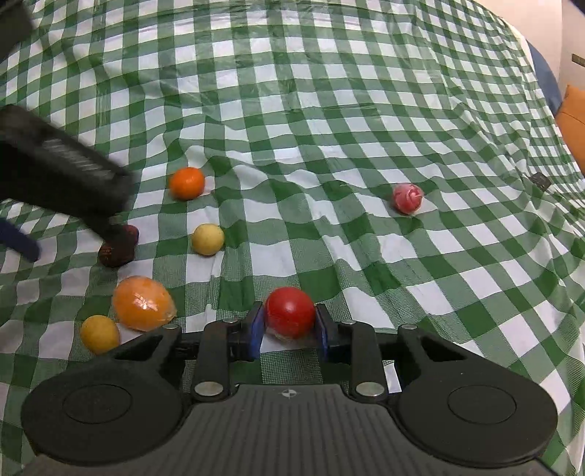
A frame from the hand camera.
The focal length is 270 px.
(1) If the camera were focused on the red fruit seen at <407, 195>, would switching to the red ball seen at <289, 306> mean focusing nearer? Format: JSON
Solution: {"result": "yes"}
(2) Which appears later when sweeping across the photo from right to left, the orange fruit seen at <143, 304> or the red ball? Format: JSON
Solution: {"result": "the orange fruit"}
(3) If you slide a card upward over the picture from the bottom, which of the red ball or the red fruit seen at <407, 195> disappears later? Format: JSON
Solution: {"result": "the red fruit"}
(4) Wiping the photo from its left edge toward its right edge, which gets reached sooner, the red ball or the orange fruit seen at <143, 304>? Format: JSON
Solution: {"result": "the orange fruit"}
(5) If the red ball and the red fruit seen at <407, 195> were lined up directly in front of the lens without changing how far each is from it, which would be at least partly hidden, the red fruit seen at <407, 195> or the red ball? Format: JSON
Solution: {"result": "the red fruit"}
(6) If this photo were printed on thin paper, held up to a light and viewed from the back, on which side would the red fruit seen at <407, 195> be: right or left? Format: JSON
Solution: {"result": "left"}
